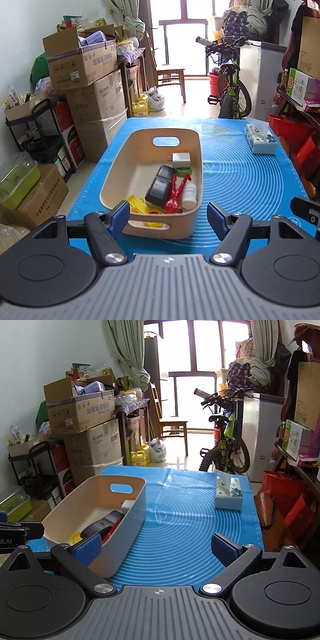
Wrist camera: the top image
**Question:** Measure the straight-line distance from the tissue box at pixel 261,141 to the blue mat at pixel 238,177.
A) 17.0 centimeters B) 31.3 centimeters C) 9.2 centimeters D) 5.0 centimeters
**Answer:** A

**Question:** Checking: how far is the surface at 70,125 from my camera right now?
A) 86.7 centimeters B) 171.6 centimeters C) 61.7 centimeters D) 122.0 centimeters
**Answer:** D

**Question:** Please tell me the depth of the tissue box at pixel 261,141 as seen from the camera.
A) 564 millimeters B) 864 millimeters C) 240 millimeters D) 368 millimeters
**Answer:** A

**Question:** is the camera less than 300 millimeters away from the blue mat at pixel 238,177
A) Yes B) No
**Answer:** B

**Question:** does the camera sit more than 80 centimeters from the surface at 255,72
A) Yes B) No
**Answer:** A

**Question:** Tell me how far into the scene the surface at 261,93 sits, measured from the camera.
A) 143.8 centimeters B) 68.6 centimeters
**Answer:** A

